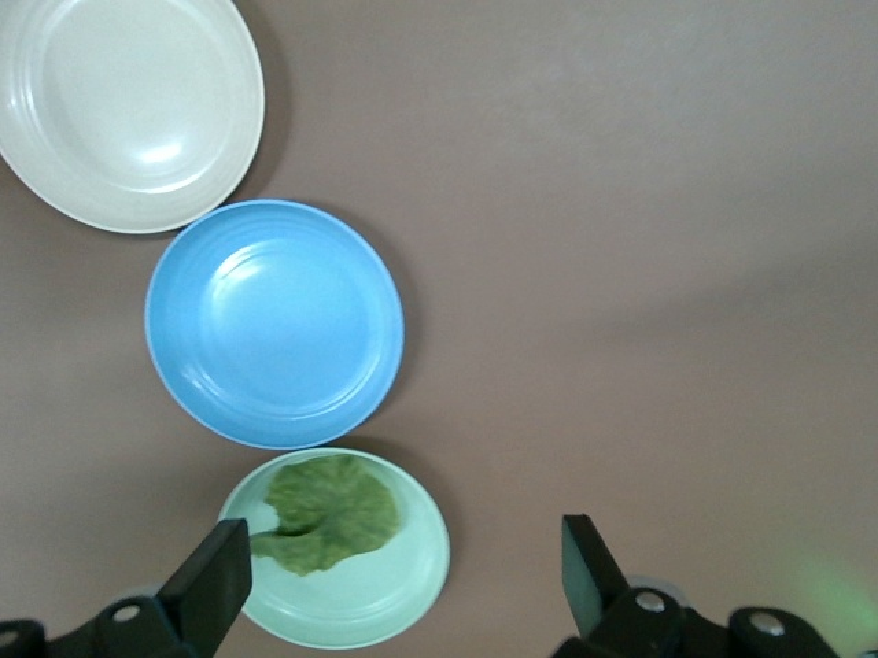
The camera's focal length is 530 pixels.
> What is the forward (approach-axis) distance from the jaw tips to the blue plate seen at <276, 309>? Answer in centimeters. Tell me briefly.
Roughly 27.1 cm.
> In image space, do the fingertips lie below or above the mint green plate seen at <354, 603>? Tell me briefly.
In the photo, the fingertips are above the mint green plate seen at <354, 603>.
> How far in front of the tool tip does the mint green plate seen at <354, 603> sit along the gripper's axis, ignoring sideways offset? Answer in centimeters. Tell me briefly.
About 29.9 cm along the axis.
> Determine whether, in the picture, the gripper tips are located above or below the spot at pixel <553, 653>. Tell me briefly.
The gripper tips appear above the spot at pixel <553, 653> in the picture.
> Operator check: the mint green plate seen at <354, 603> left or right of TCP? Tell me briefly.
Going by the photo, left.
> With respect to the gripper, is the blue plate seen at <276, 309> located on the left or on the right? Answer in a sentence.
I'm going with left.
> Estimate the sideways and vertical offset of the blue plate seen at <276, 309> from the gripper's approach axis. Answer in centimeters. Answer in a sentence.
It's 12.0 cm left and 4.7 cm up.
